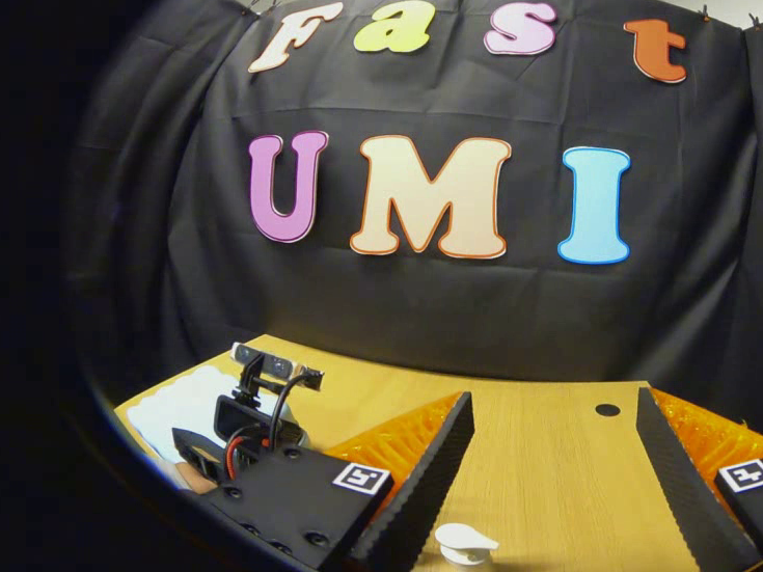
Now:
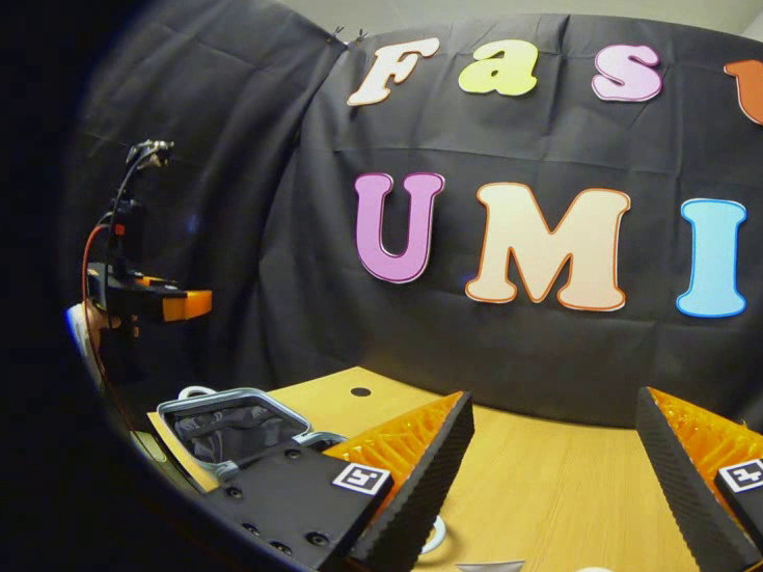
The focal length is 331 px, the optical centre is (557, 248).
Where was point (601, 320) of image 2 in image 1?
[484, 268]
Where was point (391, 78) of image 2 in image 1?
[292, 43]
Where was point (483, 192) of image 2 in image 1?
[366, 146]
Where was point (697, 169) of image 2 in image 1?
[581, 119]
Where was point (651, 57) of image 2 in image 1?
[548, 14]
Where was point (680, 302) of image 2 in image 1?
[561, 248]
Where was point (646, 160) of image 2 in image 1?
[529, 110]
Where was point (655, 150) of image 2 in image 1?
[540, 100]
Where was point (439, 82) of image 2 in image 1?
[335, 43]
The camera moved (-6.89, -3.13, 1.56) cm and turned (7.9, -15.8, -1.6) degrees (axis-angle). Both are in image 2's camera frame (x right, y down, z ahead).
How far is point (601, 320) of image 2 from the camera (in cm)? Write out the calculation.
Same point in image 1: (484, 268)
Lens distortion: too large to triangulate
Depth ~ 75.0 cm
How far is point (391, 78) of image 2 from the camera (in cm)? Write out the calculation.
Same point in image 1: (292, 43)
Lens distortion: too large to triangulate
Depth ~ 88.0 cm
